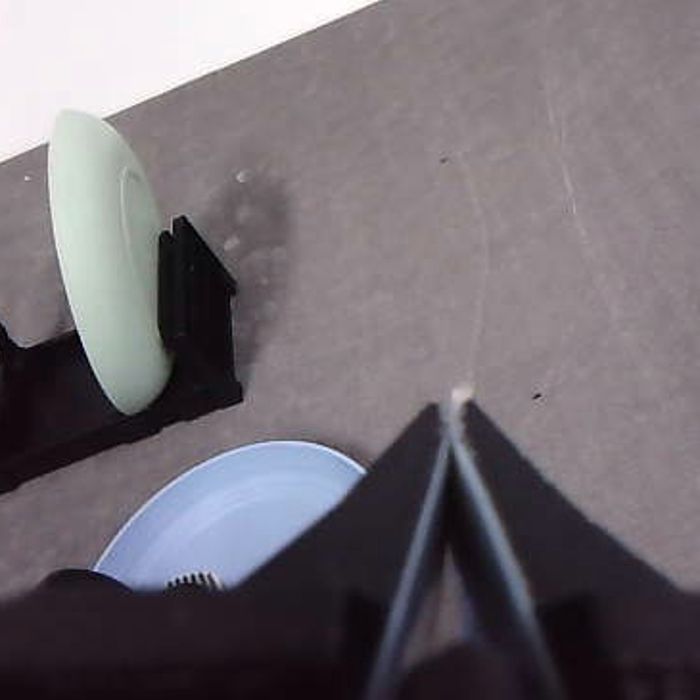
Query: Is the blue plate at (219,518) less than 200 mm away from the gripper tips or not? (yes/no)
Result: No
